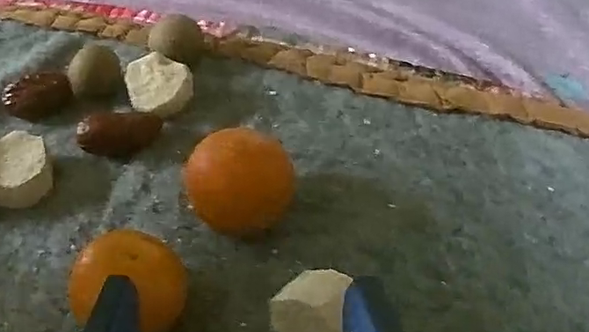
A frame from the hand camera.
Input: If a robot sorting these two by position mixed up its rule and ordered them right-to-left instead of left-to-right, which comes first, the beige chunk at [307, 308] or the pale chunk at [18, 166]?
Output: the beige chunk
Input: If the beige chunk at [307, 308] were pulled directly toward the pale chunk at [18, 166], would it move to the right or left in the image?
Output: left
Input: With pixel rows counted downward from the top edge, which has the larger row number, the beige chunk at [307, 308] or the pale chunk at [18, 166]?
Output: the beige chunk
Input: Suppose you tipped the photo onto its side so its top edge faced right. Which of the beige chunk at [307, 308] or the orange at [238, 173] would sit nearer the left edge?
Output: the beige chunk
